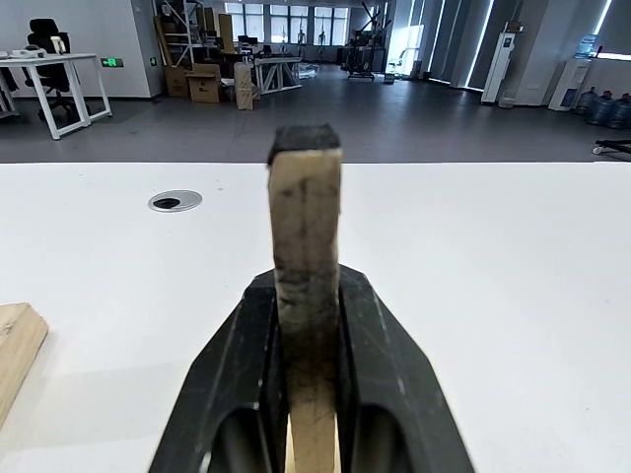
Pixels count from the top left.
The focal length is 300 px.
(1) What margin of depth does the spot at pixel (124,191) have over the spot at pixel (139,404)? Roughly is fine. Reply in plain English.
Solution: It's 208 millimeters deeper.
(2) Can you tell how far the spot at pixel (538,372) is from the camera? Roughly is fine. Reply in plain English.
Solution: It's roughly 185 millimeters from the lens.
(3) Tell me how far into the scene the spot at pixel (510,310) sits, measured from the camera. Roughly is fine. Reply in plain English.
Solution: About 225 millimeters from the camera.
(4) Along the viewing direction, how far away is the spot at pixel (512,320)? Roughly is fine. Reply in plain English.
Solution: 218 millimeters or so.
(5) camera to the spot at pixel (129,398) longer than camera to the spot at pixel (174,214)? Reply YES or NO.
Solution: NO
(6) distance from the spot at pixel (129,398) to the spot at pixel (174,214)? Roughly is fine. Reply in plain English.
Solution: roughly 212 millimeters
